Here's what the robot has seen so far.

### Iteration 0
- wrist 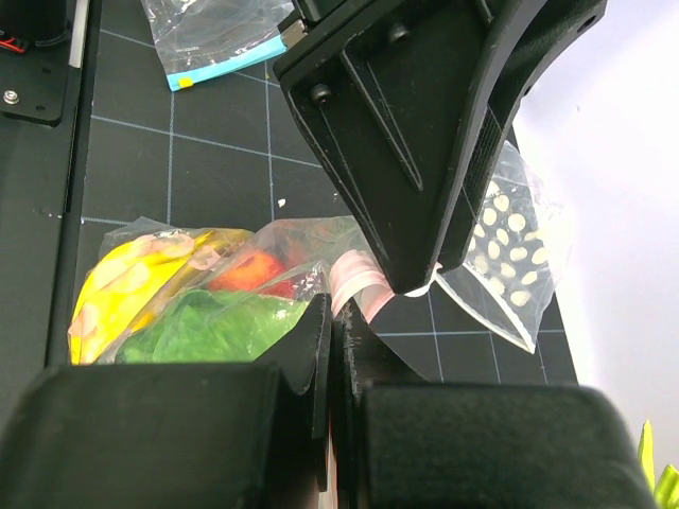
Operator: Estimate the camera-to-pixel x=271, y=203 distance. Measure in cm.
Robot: about 46.1 cm
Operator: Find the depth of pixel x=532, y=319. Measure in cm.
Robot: about 55.9 cm
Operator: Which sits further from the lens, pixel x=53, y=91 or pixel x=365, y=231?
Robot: pixel x=53, y=91

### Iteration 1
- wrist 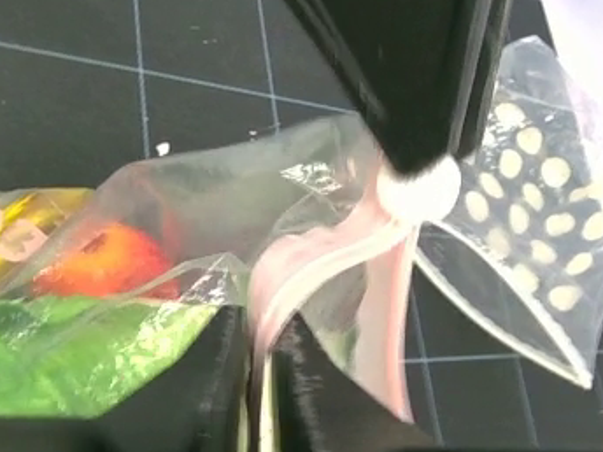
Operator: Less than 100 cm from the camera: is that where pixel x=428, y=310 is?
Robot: yes
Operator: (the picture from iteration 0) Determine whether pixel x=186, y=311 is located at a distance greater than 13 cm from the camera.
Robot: yes
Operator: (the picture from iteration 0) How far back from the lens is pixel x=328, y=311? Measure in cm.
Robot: about 12.0 cm
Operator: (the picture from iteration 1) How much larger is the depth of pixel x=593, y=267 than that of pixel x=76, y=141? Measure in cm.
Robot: about 20.7 cm
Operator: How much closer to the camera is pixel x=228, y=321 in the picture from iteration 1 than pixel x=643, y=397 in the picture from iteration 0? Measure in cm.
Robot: 47.4 cm
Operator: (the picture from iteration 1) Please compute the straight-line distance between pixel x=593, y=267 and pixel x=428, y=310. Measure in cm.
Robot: about 18.5 cm
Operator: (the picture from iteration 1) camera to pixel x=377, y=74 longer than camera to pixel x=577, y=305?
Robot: no
